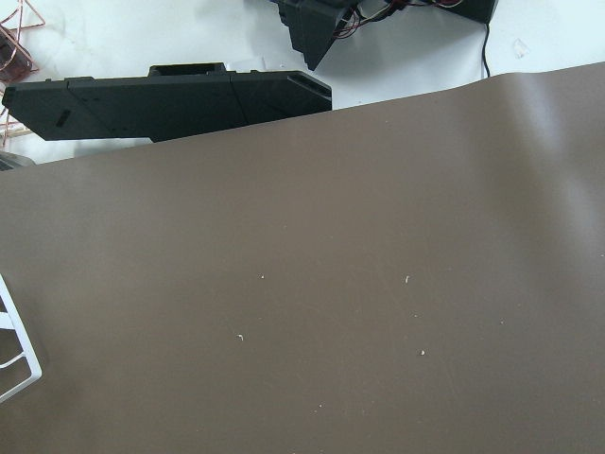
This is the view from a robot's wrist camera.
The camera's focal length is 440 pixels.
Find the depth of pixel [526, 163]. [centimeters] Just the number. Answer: 46.5
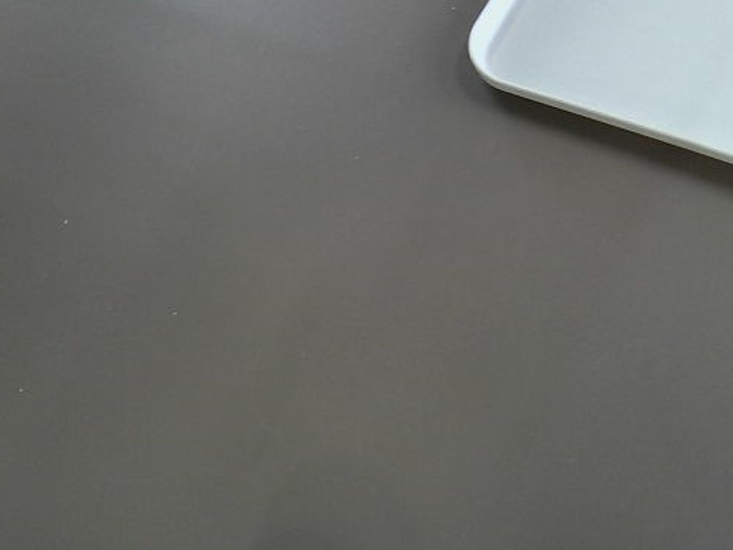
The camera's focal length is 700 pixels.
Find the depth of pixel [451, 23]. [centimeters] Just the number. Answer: 43.5
